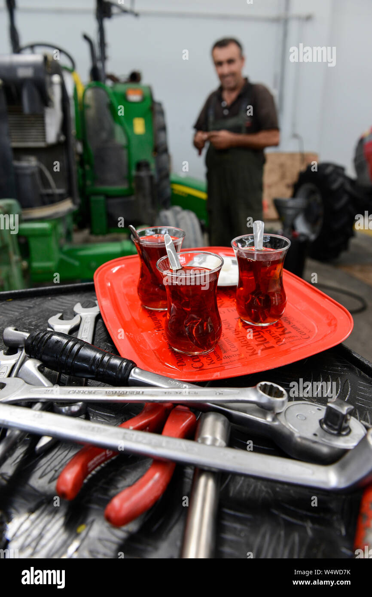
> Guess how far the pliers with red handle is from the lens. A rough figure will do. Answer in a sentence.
That's 29 centimeters.
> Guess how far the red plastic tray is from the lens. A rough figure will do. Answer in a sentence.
That's 42 centimeters.
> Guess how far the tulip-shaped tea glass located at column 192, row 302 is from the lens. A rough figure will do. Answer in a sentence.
That's 40 centimeters.
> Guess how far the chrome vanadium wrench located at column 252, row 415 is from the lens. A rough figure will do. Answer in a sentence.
That's 33 centimeters.
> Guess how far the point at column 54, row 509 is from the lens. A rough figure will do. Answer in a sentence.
That's 30 centimeters.
